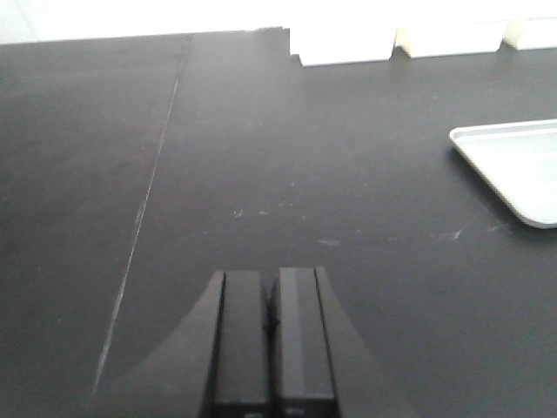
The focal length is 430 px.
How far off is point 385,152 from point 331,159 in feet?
0.179

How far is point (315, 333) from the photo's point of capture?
0.088 metres

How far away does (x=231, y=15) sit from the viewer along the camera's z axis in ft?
2.516

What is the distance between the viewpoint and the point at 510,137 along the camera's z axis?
41.9 centimetres

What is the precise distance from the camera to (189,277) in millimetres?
302

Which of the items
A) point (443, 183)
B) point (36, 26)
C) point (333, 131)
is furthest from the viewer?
point (36, 26)

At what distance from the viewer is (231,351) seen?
0.086 meters

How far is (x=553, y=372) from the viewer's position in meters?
0.234

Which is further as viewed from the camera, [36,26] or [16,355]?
[36,26]

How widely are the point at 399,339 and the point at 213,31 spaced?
661 millimetres

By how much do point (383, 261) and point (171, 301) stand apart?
0.488ft

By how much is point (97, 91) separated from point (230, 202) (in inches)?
12.46

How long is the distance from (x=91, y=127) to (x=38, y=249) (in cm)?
19.9

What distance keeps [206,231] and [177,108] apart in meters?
0.234

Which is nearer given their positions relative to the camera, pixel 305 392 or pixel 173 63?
pixel 305 392

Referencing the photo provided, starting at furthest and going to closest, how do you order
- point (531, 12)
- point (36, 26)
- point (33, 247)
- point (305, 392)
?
point (36, 26)
point (531, 12)
point (33, 247)
point (305, 392)

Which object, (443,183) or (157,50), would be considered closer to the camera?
(443,183)

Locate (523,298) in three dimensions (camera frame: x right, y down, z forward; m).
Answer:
(0.161, 0.068, 0.274)

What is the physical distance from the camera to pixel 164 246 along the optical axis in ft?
1.076

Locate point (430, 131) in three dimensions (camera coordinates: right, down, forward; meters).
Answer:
(0.167, -0.060, 0.446)

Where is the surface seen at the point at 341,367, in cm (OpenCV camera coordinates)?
(1.3, 3.2, 7.8)

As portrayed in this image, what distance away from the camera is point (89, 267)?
314 mm

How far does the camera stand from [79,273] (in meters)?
0.309
